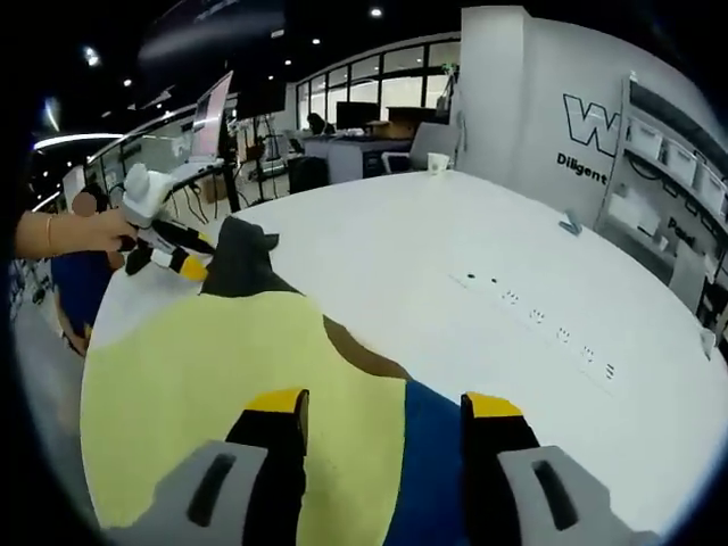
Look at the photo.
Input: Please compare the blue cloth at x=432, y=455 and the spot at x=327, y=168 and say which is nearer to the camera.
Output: The blue cloth at x=432, y=455
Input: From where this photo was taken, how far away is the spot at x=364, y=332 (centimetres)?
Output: 23.2 centimetres
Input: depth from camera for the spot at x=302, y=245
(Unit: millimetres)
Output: 363 millimetres
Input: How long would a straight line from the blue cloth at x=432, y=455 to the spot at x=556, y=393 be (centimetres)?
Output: 14.2 centimetres
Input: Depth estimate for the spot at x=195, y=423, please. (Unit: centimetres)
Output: 13.4 centimetres
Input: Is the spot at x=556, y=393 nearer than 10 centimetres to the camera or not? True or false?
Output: False
